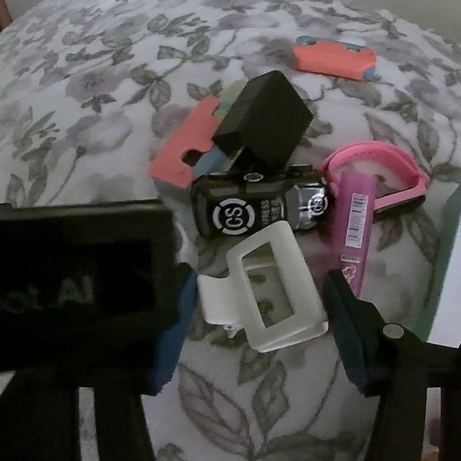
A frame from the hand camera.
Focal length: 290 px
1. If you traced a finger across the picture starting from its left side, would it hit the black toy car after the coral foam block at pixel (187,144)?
yes
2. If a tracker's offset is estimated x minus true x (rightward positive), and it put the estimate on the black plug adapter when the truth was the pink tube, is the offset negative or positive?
negative
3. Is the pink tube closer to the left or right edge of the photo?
right
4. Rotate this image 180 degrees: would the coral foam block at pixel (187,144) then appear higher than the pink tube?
no
